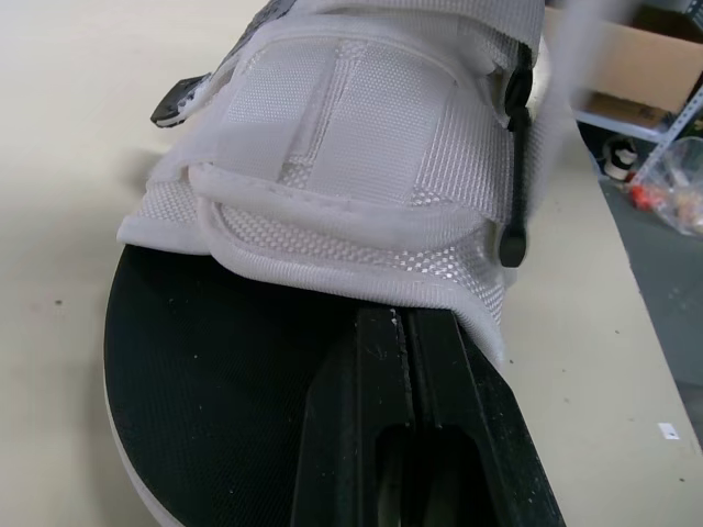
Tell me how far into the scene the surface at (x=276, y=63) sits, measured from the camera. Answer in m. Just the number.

0.105

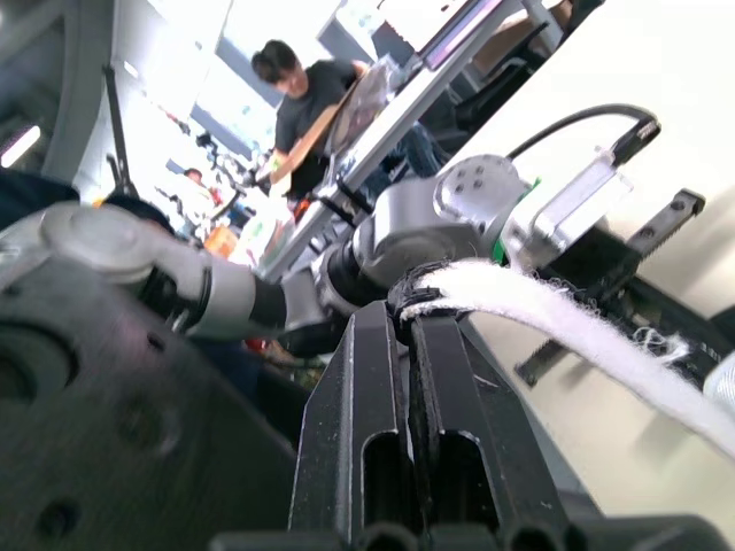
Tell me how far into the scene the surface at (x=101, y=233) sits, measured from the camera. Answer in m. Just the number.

0.291

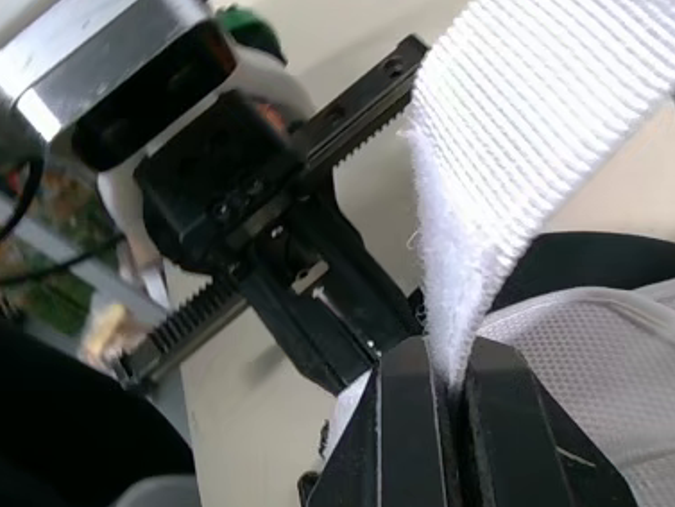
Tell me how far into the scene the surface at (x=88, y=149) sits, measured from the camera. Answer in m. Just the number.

0.146

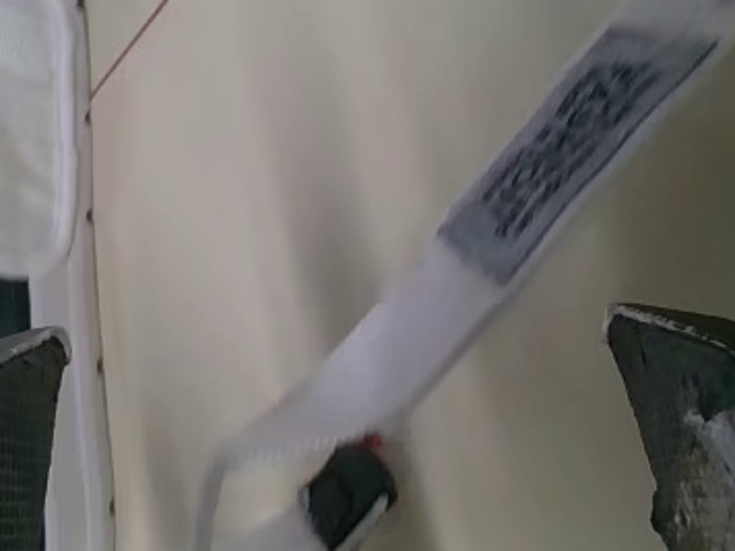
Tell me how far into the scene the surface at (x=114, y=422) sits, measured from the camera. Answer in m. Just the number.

0.238

